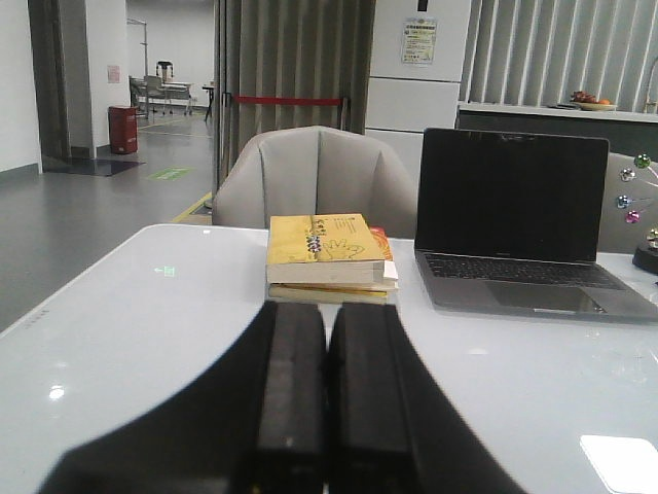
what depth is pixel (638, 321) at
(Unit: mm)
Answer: 646 mm.
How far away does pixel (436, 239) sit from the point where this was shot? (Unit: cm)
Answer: 83.9 cm.
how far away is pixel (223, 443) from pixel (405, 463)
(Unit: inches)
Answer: 0.9 in.
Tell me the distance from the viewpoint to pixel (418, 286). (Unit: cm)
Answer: 71.6 cm.
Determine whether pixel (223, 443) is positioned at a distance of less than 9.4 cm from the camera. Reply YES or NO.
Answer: YES.
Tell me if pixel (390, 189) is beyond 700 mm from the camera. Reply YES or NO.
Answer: YES.
